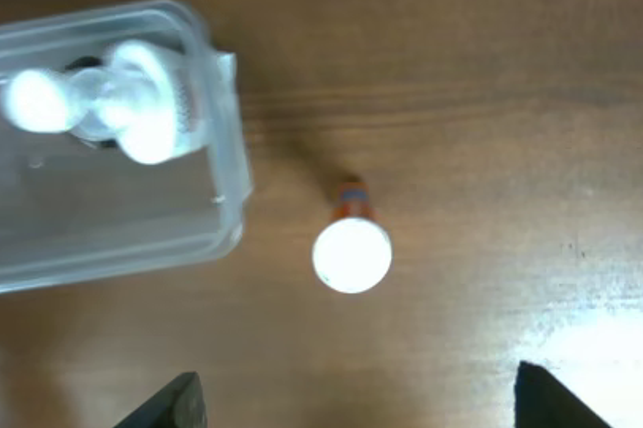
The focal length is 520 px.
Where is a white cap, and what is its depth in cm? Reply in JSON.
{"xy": [352, 251], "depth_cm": 23.2}
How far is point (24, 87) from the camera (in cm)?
24.1
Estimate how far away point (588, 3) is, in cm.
33.4
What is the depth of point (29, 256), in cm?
38.3
